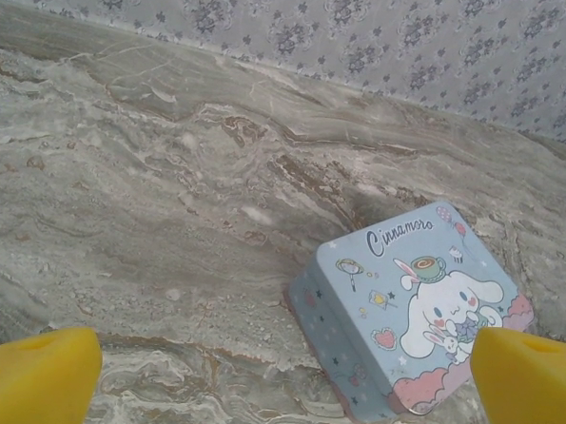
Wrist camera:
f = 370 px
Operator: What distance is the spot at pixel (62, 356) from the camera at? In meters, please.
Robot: 0.079 meters
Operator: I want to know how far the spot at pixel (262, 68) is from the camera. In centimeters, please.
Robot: 50.4 centimeters
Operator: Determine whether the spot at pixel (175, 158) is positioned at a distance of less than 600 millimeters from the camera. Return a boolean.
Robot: True
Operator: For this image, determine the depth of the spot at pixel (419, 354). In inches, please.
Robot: 10.1 inches
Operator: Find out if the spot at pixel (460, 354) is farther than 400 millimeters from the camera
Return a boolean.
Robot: False
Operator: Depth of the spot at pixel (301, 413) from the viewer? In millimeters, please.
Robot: 280 millimeters
